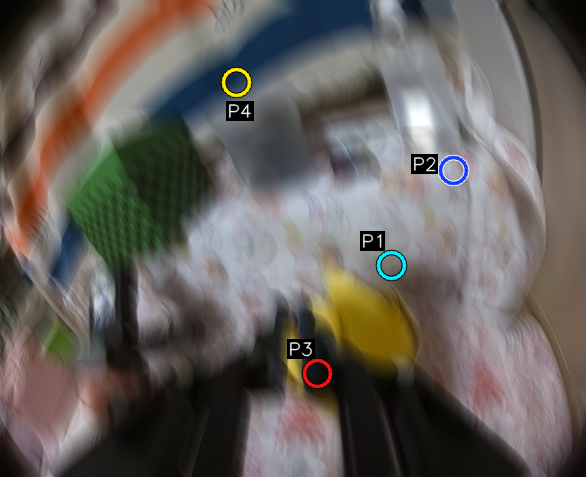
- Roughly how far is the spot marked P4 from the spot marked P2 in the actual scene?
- 26.2 centimetres.
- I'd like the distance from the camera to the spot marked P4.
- 21.8 centimetres.
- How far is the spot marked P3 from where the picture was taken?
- 7.0 centimetres.
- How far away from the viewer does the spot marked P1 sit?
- 21.6 centimetres.
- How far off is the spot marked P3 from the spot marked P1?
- 17.6 centimetres.
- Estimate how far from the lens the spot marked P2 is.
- 15.2 centimetres.
